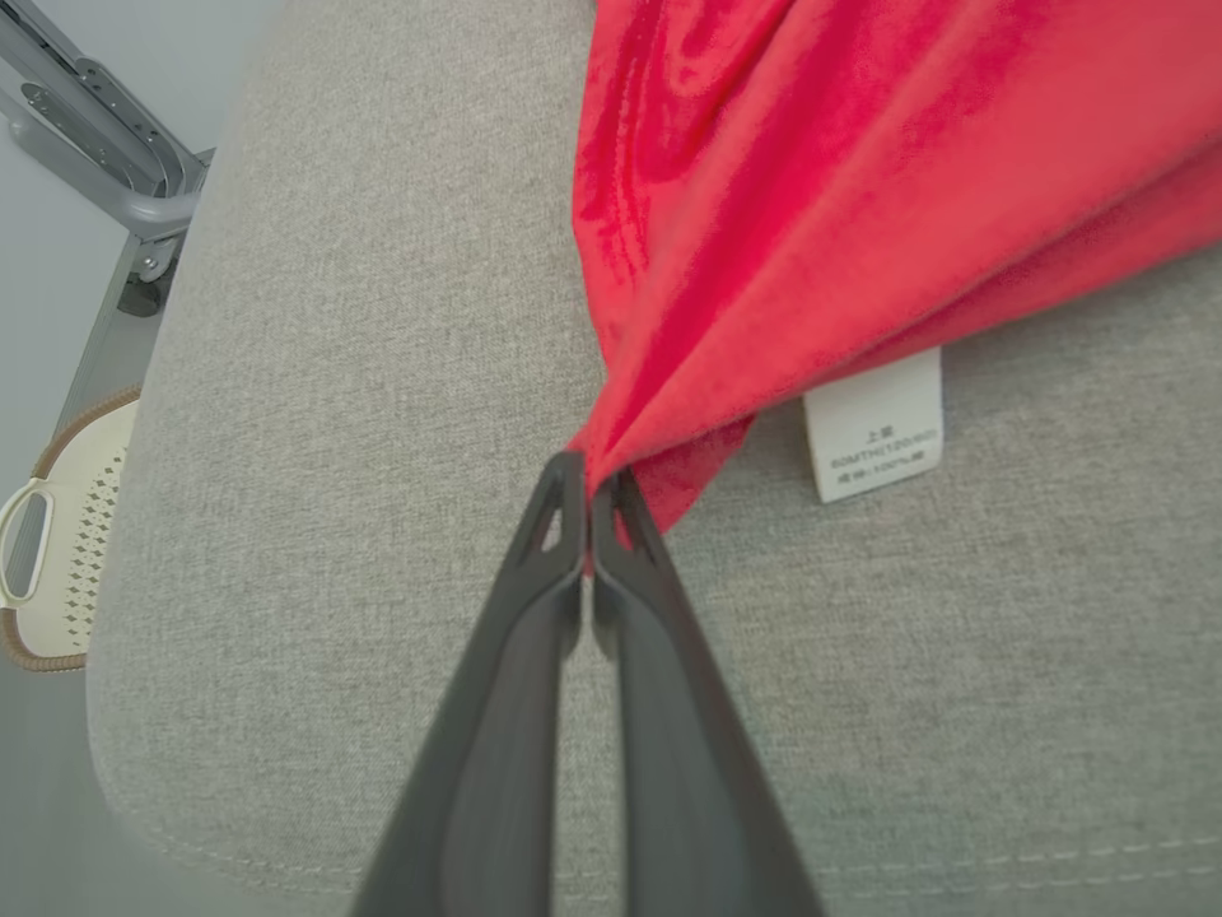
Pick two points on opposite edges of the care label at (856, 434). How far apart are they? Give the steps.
Physical size ≈ 2.8 cm
Edges: (810, 450), (942, 406)
Apparent size = √((942 − 810)² + (450 − 406)²) = 139 px
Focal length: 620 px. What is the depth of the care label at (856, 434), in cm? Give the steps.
Depth = focal length × physical size ÷ apparent size = 620 × 2.8 ÷ 139 = 12.5 cm
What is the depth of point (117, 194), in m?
0.763
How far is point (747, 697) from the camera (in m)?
0.134
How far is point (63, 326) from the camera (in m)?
0.699
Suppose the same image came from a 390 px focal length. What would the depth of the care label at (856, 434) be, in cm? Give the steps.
Depth = focal length × physical size ÷ apparent size = 390 × 2.8 ÷ 139 = 7.9 cm
